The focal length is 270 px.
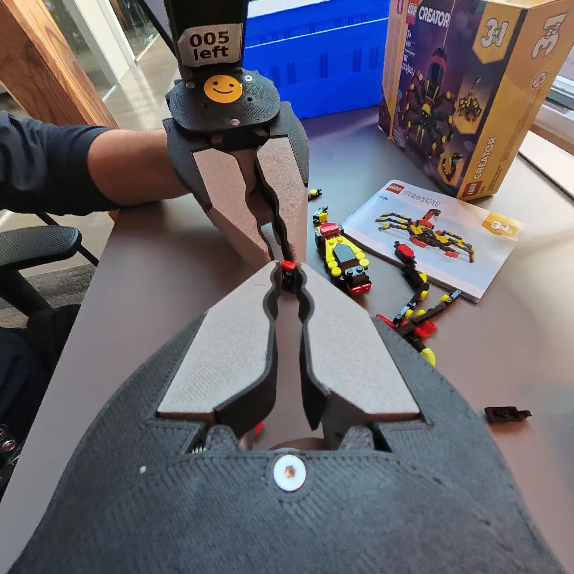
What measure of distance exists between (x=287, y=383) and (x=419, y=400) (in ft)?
0.427

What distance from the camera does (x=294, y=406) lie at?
177 mm

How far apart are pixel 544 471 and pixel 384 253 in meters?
0.170

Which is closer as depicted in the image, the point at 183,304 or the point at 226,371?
the point at 226,371

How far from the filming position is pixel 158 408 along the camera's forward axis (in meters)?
0.065

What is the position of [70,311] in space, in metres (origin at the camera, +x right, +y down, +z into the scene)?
(-0.372, 0.043, 0.462)

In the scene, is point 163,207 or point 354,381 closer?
point 354,381

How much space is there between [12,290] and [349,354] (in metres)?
0.649

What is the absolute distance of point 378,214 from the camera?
0.883 feet

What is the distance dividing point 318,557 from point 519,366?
7.74 inches

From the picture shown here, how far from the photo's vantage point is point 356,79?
0.395 metres

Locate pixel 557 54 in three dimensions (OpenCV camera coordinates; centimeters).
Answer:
(18.3, -15.7, 18.0)

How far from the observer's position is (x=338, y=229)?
0.798 ft

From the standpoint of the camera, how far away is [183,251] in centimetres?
28.7

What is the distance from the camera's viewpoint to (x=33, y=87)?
2.680ft

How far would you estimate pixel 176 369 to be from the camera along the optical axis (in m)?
0.075

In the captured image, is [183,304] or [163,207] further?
[163,207]

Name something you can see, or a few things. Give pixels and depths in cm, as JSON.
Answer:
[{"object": "tabletop", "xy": [163, 281], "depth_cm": 26.5}]
